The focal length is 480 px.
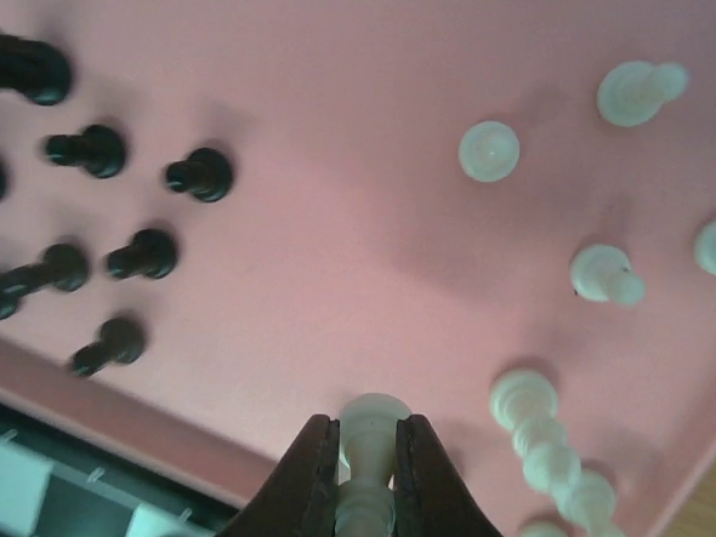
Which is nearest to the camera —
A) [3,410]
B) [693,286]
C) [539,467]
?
[539,467]

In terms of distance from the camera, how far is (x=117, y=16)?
0.134m

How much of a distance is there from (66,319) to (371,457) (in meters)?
0.120

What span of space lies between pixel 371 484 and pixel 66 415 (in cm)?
11.7

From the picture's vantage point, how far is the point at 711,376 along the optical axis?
13.6cm

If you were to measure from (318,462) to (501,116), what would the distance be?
10.1 centimetres

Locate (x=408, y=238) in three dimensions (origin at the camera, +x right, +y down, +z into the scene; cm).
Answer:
(1.5, -0.9, 13.9)

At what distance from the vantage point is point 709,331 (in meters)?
0.134

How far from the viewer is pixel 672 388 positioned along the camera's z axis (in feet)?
0.455

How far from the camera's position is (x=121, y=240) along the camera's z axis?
0.487ft

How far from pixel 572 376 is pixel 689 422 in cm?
3.7

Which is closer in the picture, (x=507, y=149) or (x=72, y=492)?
(x=507, y=149)

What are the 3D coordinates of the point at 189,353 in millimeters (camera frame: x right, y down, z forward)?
(-55, 28, 155)

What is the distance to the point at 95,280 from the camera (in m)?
0.152

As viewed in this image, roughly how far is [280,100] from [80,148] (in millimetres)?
55

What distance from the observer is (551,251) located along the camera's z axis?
135 mm

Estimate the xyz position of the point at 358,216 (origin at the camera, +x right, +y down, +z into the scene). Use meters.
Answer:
(0.000, -0.015, 0.139)

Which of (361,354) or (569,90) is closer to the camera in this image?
(569,90)

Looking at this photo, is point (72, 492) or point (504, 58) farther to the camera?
point (72, 492)

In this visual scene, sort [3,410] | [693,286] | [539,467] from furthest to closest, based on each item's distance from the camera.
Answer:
[3,410] > [693,286] > [539,467]

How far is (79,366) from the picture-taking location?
5.28 inches

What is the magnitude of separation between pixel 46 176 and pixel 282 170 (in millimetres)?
74

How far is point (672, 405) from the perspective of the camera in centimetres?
14.0
